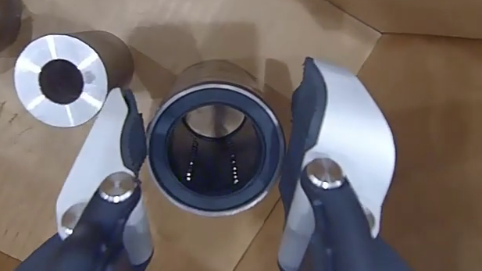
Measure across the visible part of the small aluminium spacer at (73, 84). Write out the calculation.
Physical size ~ 3.8 cm
Endpoints: (70, 34), (77, 126)
Size in pixels = sqrt((77 - 70)**2 + (126 - 34)**2) = 92 px
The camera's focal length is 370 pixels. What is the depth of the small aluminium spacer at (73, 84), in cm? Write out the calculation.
Distance = focal length * physical size / size in pixels = 370 * 3.8 / 92 = 15.3 cm
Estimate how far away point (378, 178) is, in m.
0.090
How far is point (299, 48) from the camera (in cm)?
19.8
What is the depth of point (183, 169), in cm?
14.9
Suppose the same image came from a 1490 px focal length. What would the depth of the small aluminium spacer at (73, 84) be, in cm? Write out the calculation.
Distance = focal length * physical size / size in pixels = 1490 * 3.8 / 92 = 61.5 cm
